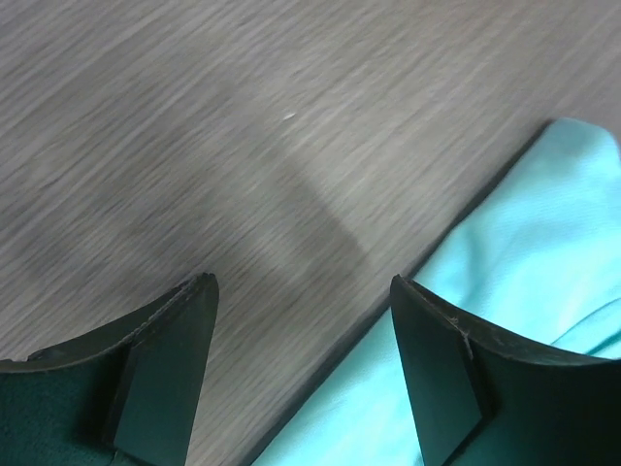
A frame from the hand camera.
| end effector advance needed to reach the teal cloth at (531,262) | 0.6 in |
| the teal cloth at (531,262) left/right of gripper | right |
